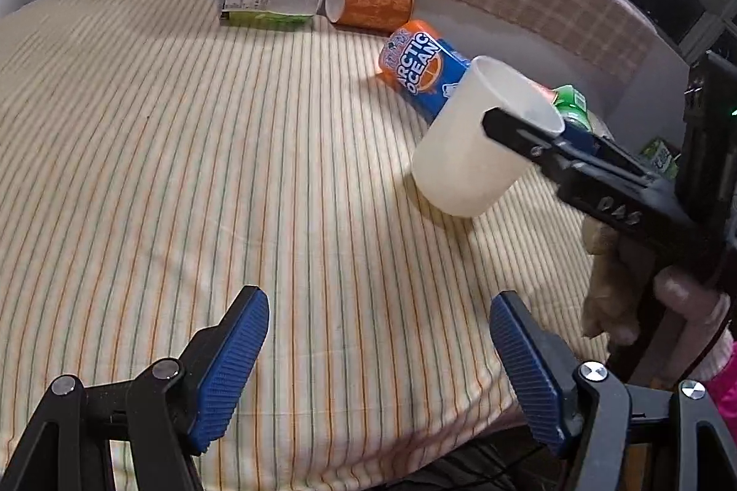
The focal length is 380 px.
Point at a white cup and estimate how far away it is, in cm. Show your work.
Location: (461, 170)
Edge pixels: (438, 113), (524, 171)
Apparent span = √((524 - 438)² + (171 - 113)²) = 104 px
Real span ≈ 6.8 cm
Distance from the camera = focal length · real span / apparent span = 380 · 6.8 / 104 = 24.8 cm
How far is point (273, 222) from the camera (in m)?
0.220
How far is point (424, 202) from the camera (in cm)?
27.9
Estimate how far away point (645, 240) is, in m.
0.138
